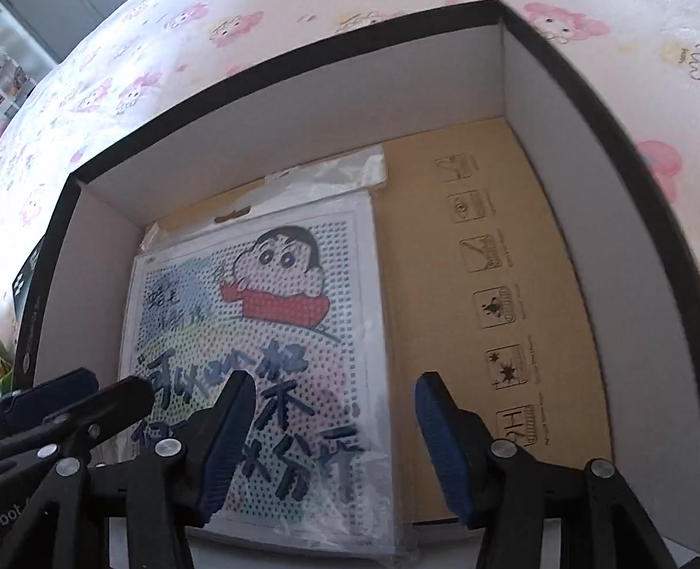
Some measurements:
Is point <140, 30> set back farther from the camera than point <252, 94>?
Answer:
yes
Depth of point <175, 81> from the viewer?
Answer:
35.1 centimetres
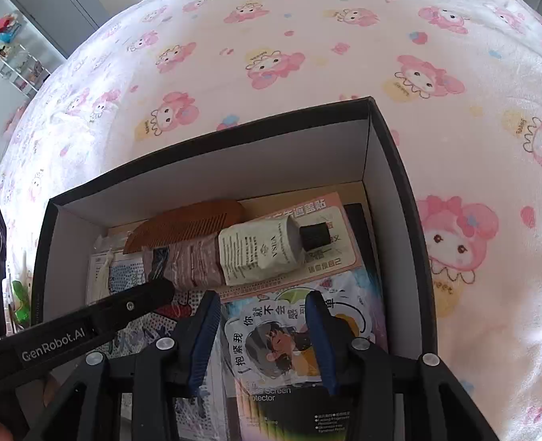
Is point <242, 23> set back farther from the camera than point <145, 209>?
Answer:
yes
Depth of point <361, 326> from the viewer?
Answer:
13.3 centimetres
